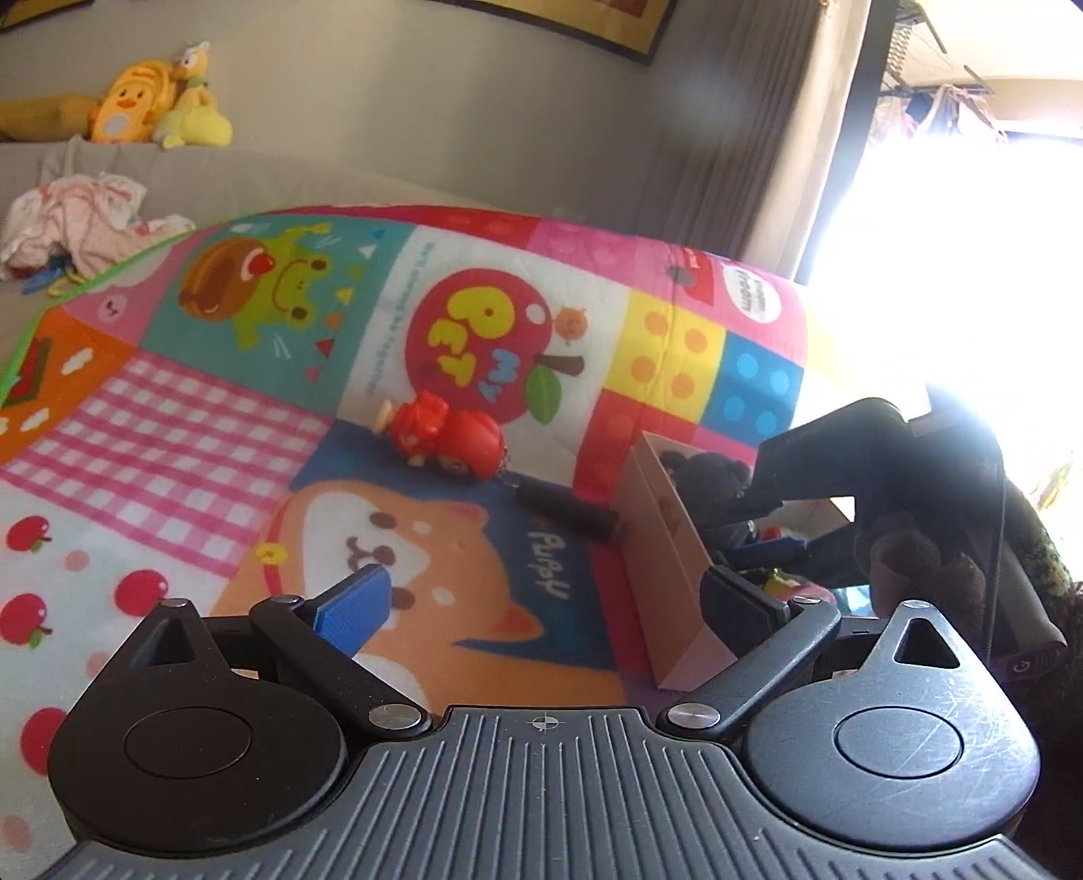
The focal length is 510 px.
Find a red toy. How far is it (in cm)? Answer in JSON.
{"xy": [449, 436], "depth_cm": 34.6}
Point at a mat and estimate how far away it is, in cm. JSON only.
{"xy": [202, 441], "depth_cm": 29.0}
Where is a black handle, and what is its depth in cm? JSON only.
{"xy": [565, 505], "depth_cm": 35.9}
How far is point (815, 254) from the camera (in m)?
0.879
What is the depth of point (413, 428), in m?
0.341
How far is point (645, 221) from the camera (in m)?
1.094
